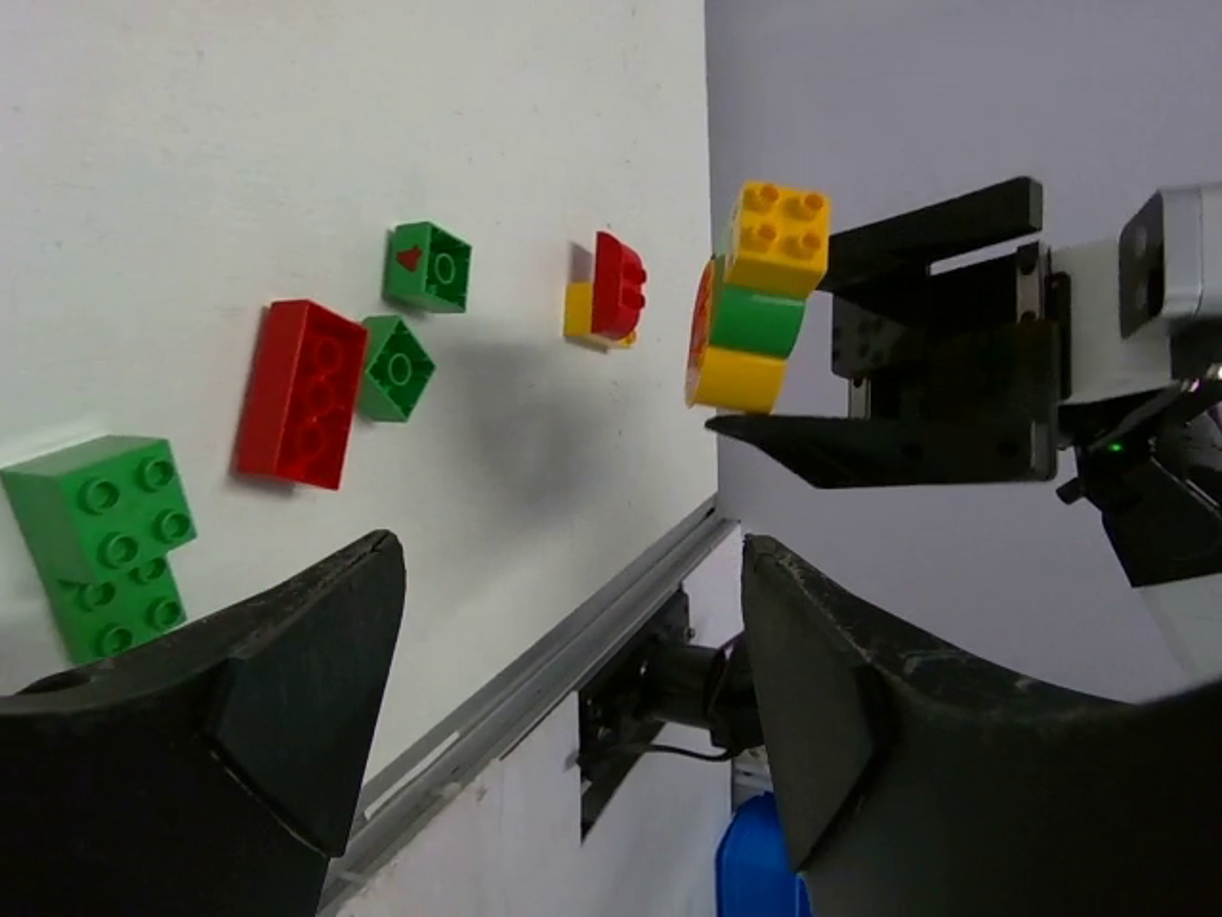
Input: In a mirrored, selfie-style preview of this shot, which way from the green square brick located at column 100, row 505 is the yellow square brick located at column 783, row 224: left or right?
Output: Left
Input: Suppose the green square brick located at column 100, row 505 gets carried past the yellow square brick located at column 783, row 224 to its far side. Would it go left or right across the image?
Output: Right
